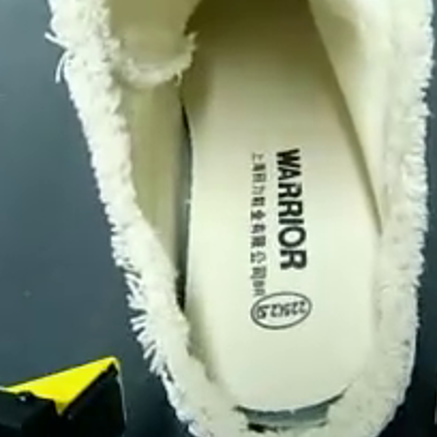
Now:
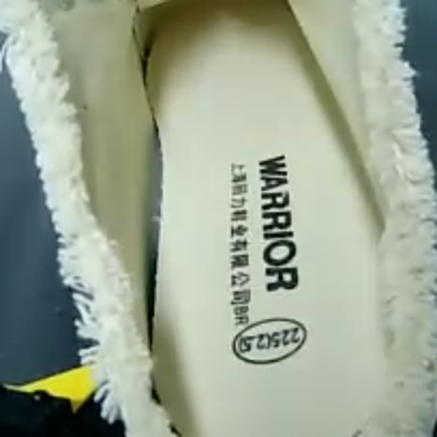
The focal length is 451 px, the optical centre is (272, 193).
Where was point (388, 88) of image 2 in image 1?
moved
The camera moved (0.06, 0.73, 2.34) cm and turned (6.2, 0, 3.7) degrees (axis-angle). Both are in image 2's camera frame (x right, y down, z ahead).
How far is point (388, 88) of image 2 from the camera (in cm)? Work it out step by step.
Match in image 1: it moved, so can't triangulate
Depth by eye ≈ 8.1 cm
